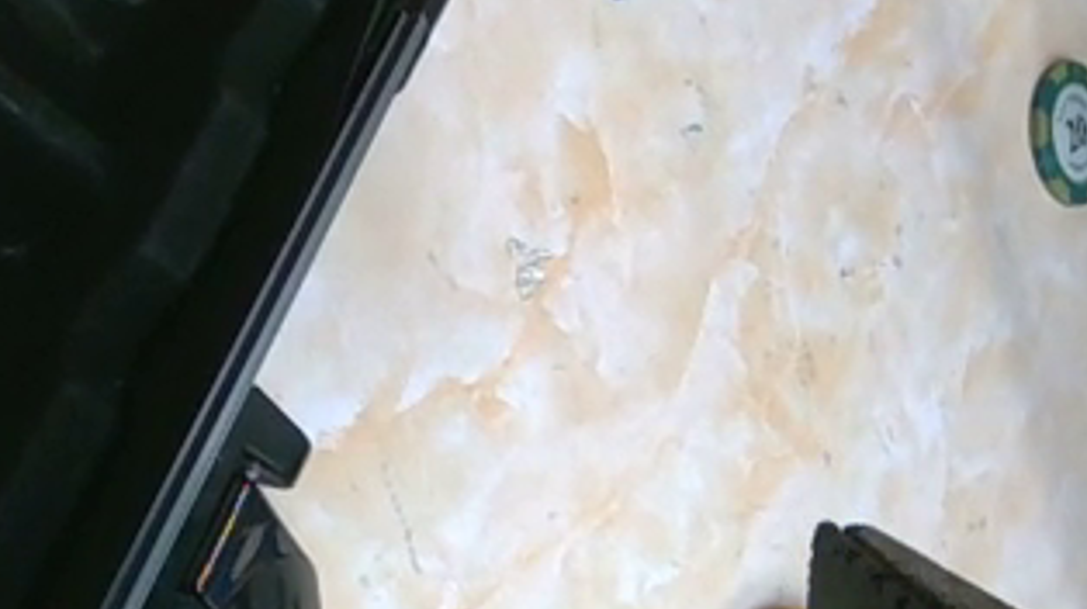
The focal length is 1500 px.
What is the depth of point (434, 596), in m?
0.273
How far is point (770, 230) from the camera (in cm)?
33.3
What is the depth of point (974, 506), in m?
0.383
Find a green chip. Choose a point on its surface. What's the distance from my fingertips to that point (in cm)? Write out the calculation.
Where the fingertips would meet: pixel (370, 565), depth ≈ 14.9 cm
Green chip: pixel (1064, 108), depth ≈ 41.2 cm
Ahead = object depth − fingertip depth = 41.2 − 14.9 = 26.3 cm
Right of the fingertips ≈ 19.2 cm
Down from the fingertips ≈ -9.2 cm
Distance = √(ahead² + right² + down²) = √(26.3² + 19.2² + (-9.2)²) = 33.8 cm
